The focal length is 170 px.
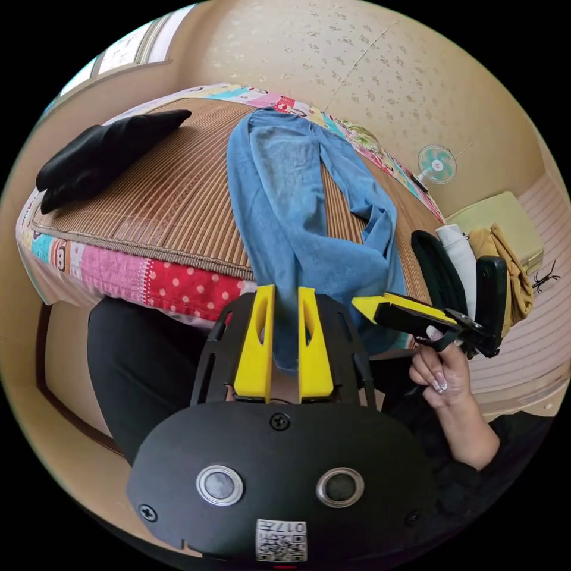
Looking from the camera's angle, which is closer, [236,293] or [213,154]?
[236,293]

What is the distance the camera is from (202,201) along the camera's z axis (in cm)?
20.1

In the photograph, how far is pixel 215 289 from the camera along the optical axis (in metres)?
0.178

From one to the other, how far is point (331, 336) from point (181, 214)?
0.745 ft

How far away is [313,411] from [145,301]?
20.8 centimetres

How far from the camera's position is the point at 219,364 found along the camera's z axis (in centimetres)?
6.8

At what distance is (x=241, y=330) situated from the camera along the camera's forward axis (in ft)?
0.283

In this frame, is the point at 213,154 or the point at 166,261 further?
the point at 213,154

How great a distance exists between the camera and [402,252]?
0.381 meters

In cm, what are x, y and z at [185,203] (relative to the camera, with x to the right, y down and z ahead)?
(-14.2, -12.2, 19.0)

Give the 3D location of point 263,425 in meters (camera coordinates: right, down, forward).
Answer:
(-0.008, 0.044, 0.044)

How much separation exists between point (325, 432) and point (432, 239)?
21.59 inches

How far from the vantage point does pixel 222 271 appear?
17.5 centimetres

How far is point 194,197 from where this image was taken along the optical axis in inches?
7.84

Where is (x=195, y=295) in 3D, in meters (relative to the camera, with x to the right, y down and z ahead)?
(-0.102, 0.004, 0.173)

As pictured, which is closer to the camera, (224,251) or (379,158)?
(224,251)

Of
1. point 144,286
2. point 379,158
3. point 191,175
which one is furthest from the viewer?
point 379,158

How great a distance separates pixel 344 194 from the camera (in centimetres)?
32.8

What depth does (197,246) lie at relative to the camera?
6.84 inches

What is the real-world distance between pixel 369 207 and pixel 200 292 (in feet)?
1.116

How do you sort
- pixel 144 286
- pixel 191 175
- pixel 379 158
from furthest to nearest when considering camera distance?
pixel 379 158, pixel 191 175, pixel 144 286

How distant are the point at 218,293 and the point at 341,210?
0.886ft

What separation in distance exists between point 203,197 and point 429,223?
1014mm
